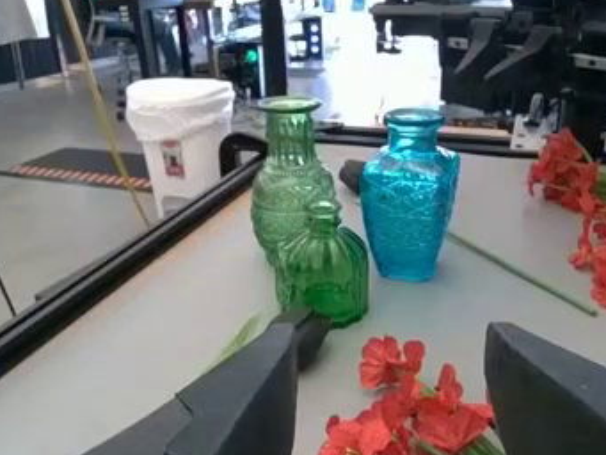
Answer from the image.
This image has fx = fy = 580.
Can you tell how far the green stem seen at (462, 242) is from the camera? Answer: The depth is 0.520 m.
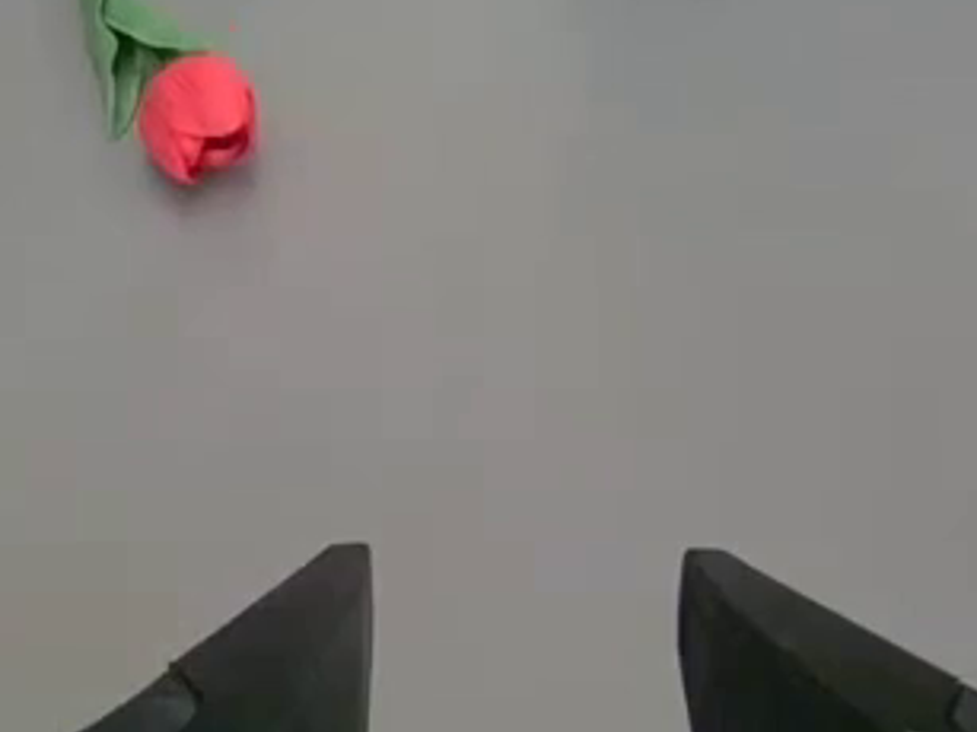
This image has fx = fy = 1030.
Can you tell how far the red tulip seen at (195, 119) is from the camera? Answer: The depth is 0.324 m.
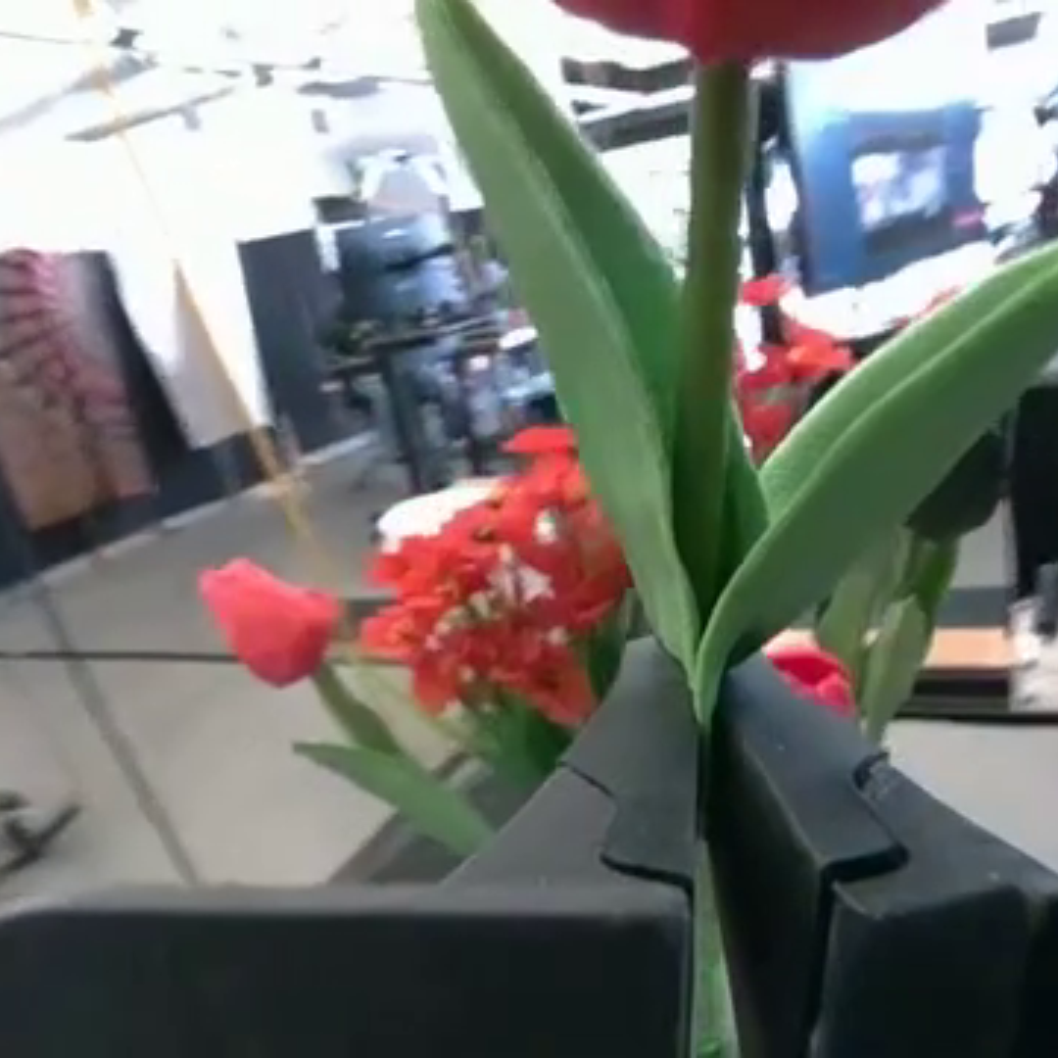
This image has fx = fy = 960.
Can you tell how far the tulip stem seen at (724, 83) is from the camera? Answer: The depth is 0.084 m.
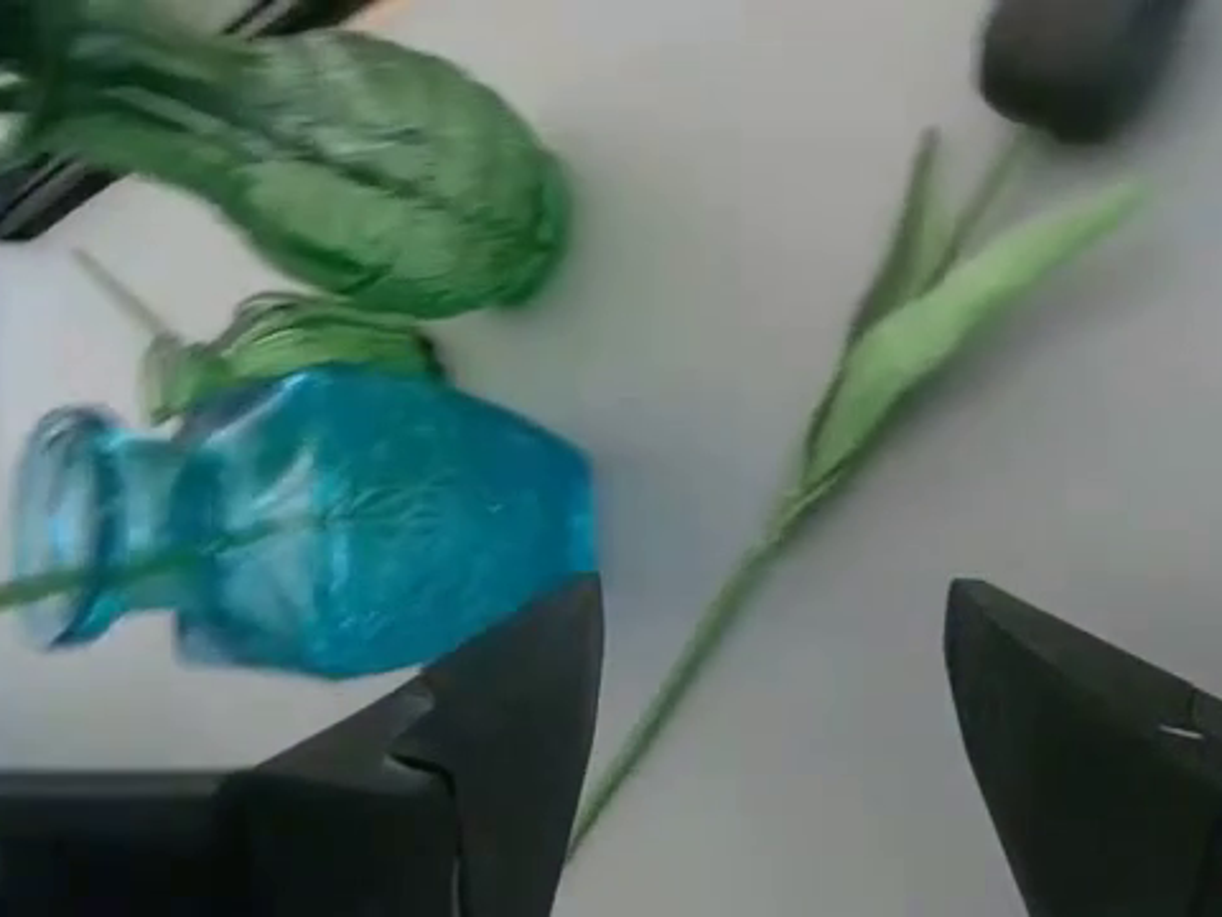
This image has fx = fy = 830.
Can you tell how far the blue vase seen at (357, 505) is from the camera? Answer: The depth is 0.171 m.
